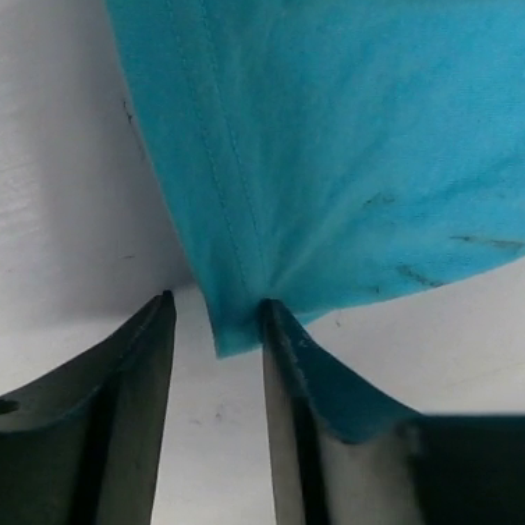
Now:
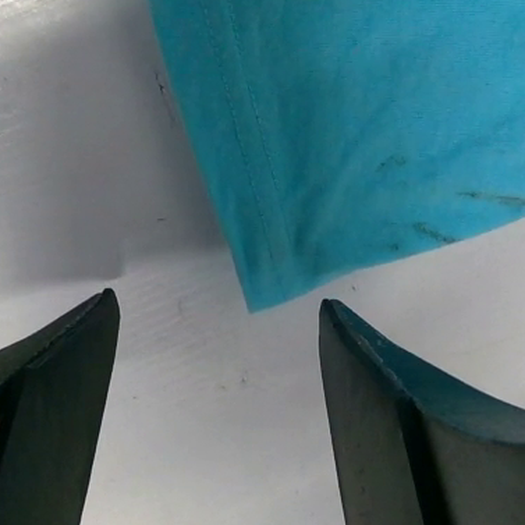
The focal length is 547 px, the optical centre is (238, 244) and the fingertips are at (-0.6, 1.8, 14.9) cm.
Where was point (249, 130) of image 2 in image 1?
[228, 170]
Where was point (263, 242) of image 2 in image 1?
[241, 291]
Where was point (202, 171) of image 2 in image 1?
[174, 216]
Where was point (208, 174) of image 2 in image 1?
[180, 220]
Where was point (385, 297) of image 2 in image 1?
[367, 333]
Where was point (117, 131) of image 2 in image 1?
[78, 165]
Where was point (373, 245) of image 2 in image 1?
[353, 287]
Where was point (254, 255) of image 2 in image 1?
[230, 304]
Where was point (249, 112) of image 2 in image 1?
[228, 150]
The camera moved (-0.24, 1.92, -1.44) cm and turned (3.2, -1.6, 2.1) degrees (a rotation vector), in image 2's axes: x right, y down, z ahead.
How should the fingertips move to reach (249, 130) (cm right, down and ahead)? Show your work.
Same point in image 1: (228, 170)
Lens distortion: small
Corrected for the turn = (228, 170) rotated by (-3.2, 1.6, -2.1) degrees = (241, 201)
Shift in y = 201 − 130 = 71 px
Pixels from centre = 201 − 244 = -43 px
Depth = (focal length × move down − pixels from centre × move ahead) ÷ shift = (547 × 1.92 − (-43) × (-1.44)) ÷ 71 = (1050.24 − 61.92) ÷ 71 = 988.32 ÷ 71 = 13.9 cm
Right of the camera = (x − centre x) × depth ÷ focal length = (249 − 238) × 13.9 ÷ 547 = 0.3 cm
Down from the camera = (y − centre y) × depth ÷ focal length = (130 − 244) × 13.9 ÷ 547 = -2.9 cm
From the fingertips = (right, down, depth) − fingertips = (0.3, -2.9, 13.9) − (-0.6, 1.8, 14.9) = (0.9, -4.7, -1.0) cm
Between the fingers? no
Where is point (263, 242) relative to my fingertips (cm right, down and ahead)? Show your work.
Same point in image 1: (241, 291)
Lens distortion: small
Corrected for the turn = (241, 291) rotated by (-3.2, 1.6, -2.1) degrees = (259, 322)
Shift in y = 322 − 242 = 80 px
Pixels from centre = 322 − 244 = 78 px
Depth = (focal length × move down − pixels from centre × move ahead) ÷ shift = (547 × 1.92 − 78 × (-1.44)) ÷ 80 = (1050.24 − (-112.32)) ÷ 80 = 1162.56 ÷ 80 = 14.5 cm
Right of the camera = (x − centre x) × depth ÷ focal length = (263 − 238) × 14.5 ÷ 547 = 0.7 cm
Down from the camera = (y − centre y) × depth ÷ focal length = (242 − 244) × 14.5 ÷ 547 = -0.1 cm
From the fingertips = (right, down, depth) − fingertips = (0.7, -0.1, 14.5) − (-0.6, 1.8, 14.9) = (1.3, -1.9, -0.4) cm
Between the fingers? maybe
